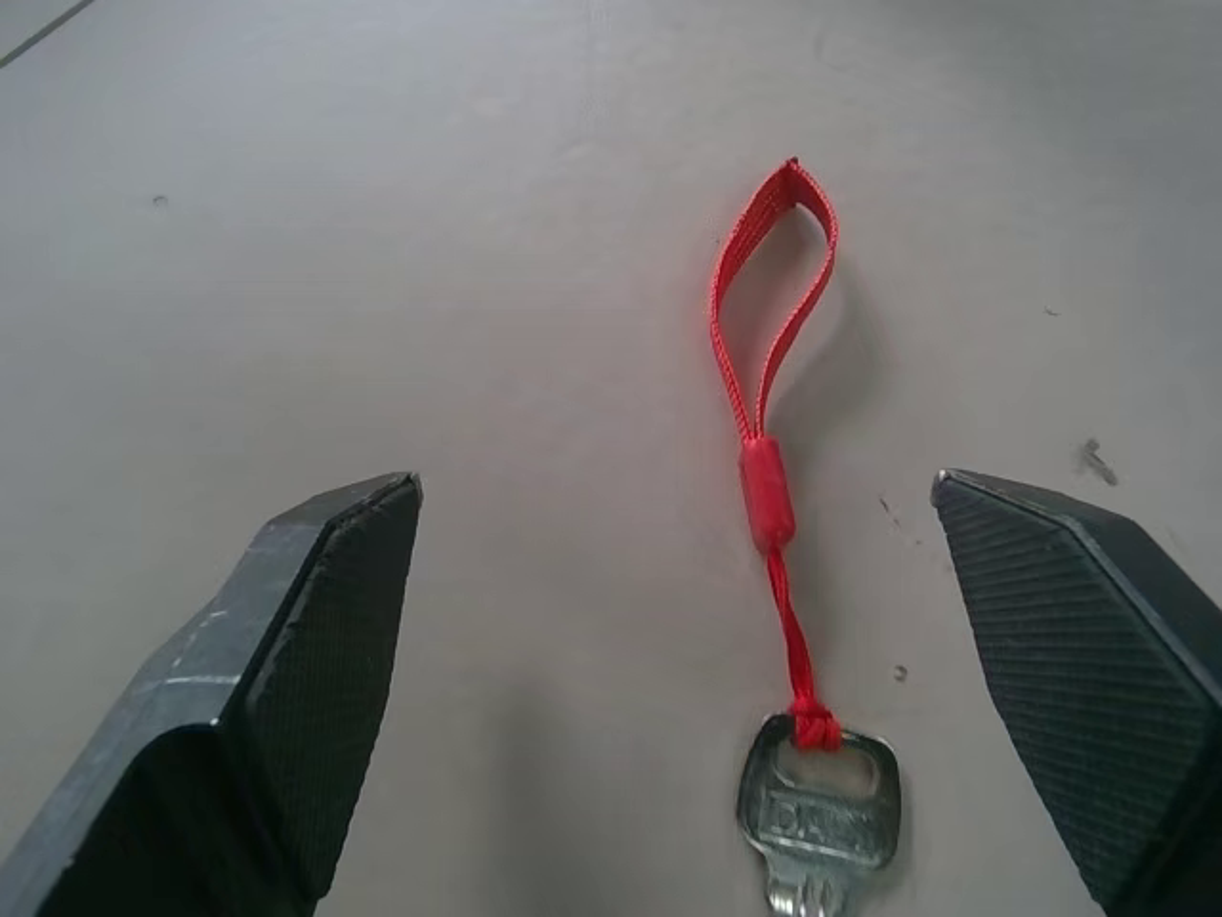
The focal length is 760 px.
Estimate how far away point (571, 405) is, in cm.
13.8
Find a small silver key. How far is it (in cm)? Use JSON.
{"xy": [825, 839], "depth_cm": 11.2}
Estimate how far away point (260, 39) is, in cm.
16.6
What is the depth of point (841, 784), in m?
0.12
